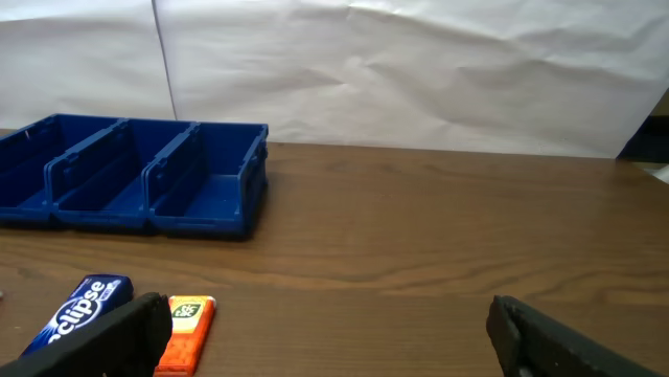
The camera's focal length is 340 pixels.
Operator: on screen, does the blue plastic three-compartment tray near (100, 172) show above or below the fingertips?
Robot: above
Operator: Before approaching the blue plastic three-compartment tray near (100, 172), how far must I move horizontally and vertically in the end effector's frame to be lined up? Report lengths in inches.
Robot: left by 11.4 in / down by 4.0 in
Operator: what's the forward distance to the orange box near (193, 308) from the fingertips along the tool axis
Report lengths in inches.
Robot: about 5.0 in
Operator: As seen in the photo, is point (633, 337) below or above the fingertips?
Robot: below
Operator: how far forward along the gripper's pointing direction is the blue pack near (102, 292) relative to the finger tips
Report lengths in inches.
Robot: about 5.1 in
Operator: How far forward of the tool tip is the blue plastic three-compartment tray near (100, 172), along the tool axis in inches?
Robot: about 11.7 in
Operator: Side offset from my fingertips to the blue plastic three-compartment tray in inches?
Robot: left by 11.4 in
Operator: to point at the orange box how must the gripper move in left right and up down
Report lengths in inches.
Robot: left by 4.6 in / down by 5.7 in
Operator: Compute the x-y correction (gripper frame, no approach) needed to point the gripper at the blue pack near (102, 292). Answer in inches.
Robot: left by 7.6 in / down by 5.2 in
